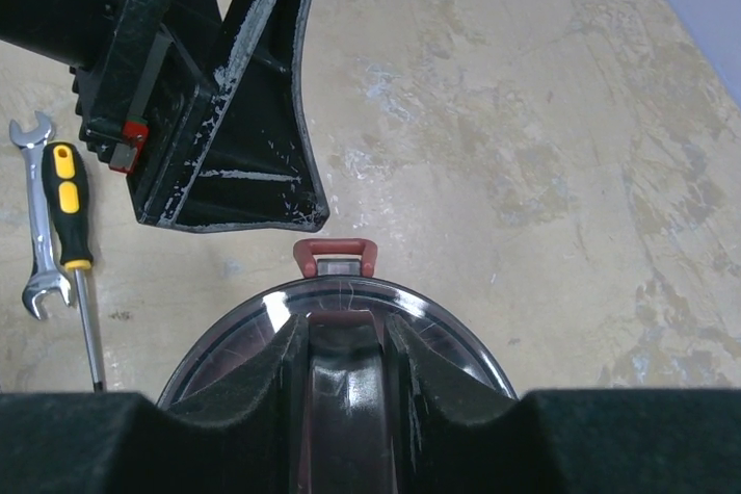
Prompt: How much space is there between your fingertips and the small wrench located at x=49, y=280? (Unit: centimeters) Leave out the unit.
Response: 29.3

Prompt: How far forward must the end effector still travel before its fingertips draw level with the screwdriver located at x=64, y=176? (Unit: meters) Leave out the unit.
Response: 0.189

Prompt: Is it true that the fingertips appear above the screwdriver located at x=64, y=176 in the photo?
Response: no

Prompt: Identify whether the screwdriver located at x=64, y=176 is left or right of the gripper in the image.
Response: left

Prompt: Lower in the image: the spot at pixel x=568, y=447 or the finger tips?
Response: the spot at pixel x=568, y=447

